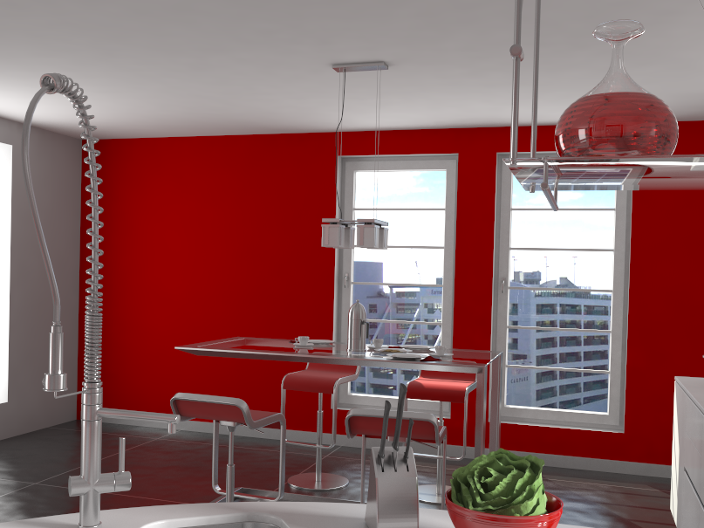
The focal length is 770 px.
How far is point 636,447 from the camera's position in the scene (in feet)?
18.7

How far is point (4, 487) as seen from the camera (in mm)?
4896

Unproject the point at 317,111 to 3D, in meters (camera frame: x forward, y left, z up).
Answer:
(5.65, 0.25, 1.11)

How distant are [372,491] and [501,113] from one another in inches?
171

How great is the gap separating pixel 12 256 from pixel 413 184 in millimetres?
3340

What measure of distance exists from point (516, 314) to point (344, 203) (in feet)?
5.56

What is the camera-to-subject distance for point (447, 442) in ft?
20.1

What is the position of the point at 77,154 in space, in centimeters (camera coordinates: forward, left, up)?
(712, 252, 101)

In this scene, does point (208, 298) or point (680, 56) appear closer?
point (680, 56)

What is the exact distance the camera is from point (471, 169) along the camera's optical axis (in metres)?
6.11

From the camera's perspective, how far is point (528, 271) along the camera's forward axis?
20.0ft

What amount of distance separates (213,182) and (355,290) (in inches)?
62.0

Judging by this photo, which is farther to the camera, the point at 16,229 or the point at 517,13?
the point at 16,229

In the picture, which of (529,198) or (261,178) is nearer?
(529,198)

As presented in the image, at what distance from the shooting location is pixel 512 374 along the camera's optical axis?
20.0ft

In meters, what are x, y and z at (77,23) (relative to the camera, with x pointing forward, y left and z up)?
(3.75, 1.32, 1.16)

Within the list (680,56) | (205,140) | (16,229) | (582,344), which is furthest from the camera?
(205,140)

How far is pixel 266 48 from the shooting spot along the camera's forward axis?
4096 millimetres

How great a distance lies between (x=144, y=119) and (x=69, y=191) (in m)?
1.38

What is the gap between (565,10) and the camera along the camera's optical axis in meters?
3.42

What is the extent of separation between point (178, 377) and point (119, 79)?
293 cm

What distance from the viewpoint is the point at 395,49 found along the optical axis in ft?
13.3

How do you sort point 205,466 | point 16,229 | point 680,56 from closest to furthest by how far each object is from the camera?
1. point 680,56
2. point 205,466
3. point 16,229
